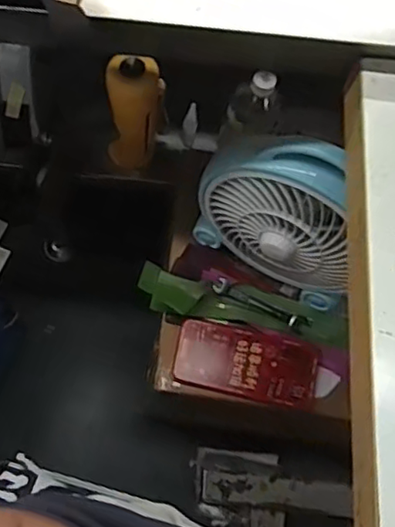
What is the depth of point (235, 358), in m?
0.664
